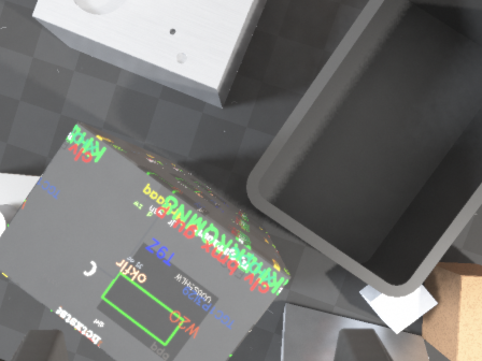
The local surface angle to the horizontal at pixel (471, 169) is 90 degrees.
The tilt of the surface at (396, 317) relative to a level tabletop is 0 degrees.
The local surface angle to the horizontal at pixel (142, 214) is 0 degrees.
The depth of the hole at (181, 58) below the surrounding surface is 0.3 centimetres.
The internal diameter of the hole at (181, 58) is 0.8 centimetres.
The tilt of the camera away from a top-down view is 2 degrees.
